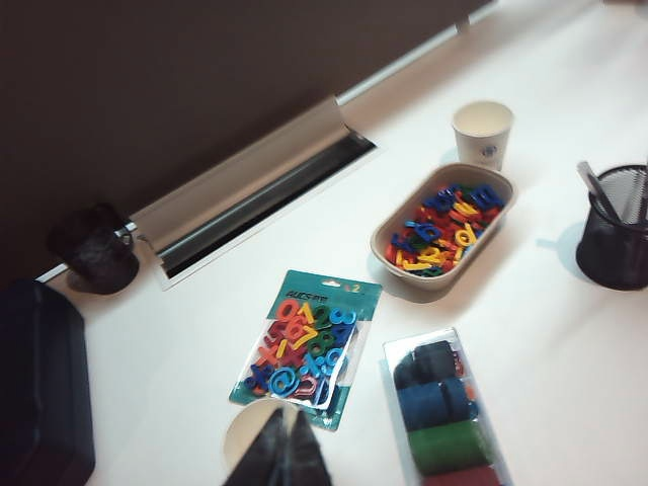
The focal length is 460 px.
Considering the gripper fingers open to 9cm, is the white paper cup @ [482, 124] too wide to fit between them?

no

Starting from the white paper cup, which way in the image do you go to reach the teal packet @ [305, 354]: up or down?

down

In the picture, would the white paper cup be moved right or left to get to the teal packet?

left

